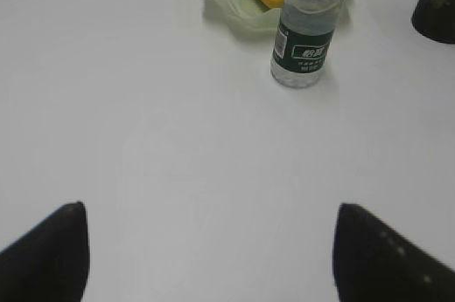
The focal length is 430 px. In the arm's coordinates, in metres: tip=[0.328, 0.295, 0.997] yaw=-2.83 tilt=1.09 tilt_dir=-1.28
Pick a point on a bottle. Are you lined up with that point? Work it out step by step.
Bottle: at (313, 3)
Where the gripper would land if it went straight down: below the image
Error right in the image ≈ 0.107 m
Error up in the image ≈ 0.300 m
Image right, in the arm's axes = (cos(yaw), sin(yaw)) = (cos(-2.83), sin(-2.83)) = (-0.952, -0.307)
Image up, in the arm's axes = (-sin(yaw), cos(yaw)) = (0.307, -0.952)
Move = error right × image right + error up × image up = 0.107 × (-0.952, -0.307) + 0.300 × (0.307, -0.952) = (-0.010, -0.318) m
Target = tip + move = (0.328, 0.295) + (-0.010, -0.318) = (0.318, -0.023) m
Distance to move = √((-0.010)² + (-0.318)²) = 0.318 m
Lined up (within 0.02 m)? 0.318 ≥ 0.02, so no
